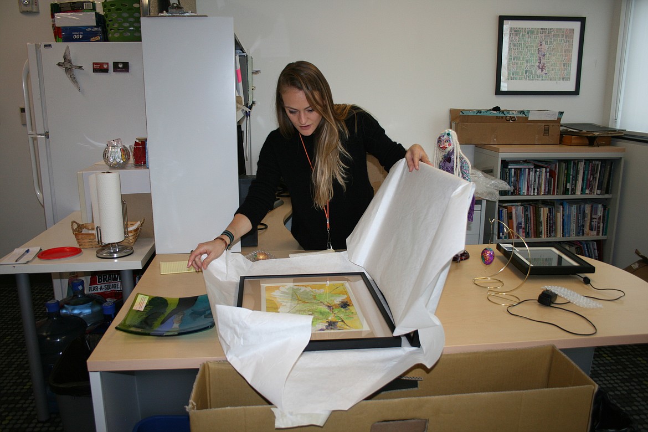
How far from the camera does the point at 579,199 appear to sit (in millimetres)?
3436

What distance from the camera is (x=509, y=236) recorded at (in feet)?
10.9

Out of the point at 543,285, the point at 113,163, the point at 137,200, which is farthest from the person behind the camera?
the point at 137,200

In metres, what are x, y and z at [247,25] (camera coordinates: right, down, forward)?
(-0.52, -1.29, 3.13)

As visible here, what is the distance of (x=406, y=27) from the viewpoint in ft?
10.7

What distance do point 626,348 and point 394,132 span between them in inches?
78.1

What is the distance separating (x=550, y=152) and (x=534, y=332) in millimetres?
2355

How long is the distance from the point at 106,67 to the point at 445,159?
2.13 m

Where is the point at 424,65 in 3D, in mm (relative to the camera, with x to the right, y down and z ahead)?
(725, -1084, 3338)

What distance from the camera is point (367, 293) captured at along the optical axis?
1204 mm

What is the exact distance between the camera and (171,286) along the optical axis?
4.68ft

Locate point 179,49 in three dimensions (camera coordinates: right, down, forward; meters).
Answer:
(-0.49, -0.57, 1.58)

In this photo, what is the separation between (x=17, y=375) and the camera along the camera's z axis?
7.62 feet

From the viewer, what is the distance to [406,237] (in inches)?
43.4

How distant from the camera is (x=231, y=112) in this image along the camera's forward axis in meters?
1.66

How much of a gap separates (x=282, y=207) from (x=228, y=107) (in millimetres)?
1228

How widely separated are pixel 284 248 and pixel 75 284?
1.14 m

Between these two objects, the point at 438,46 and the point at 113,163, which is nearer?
the point at 113,163

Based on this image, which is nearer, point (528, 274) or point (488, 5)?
point (528, 274)

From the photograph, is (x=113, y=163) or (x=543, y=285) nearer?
(x=543, y=285)

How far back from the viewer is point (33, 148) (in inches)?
112

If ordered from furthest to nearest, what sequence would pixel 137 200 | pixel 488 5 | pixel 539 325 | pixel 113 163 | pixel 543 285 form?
pixel 488 5
pixel 137 200
pixel 113 163
pixel 543 285
pixel 539 325

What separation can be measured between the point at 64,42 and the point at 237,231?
2.01 m
